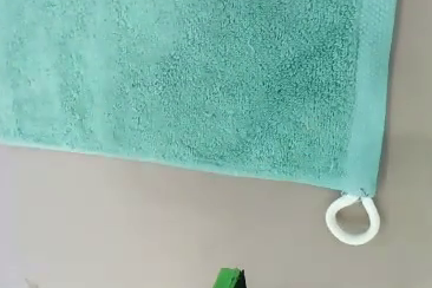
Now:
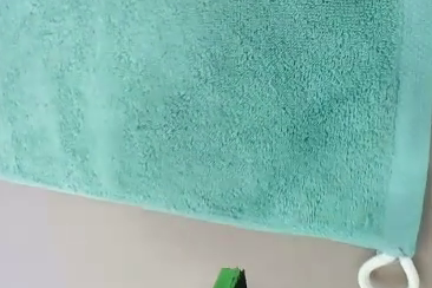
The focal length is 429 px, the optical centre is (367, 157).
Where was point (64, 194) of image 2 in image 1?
[61, 151]
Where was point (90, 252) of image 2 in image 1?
[84, 206]
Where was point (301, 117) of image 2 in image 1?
[275, 72]
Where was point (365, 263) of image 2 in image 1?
[331, 204]
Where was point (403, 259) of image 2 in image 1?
[364, 198]
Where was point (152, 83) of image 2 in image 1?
[146, 45]
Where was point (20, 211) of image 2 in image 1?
[19, 172]
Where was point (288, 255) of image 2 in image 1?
[263, 198]
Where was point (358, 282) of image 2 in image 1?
[325, 222]
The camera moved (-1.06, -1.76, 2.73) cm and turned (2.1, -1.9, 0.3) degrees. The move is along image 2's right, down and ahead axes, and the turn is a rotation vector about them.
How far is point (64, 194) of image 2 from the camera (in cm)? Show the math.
Match in image 1: (61, 151)
Lens distortion: too large to triangulate
Depth: about 23.0 cm
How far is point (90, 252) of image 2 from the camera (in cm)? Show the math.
Match in image 1: (84, 206)
Lens distortion: too large to triangulate
Depth: about 24.2 cm
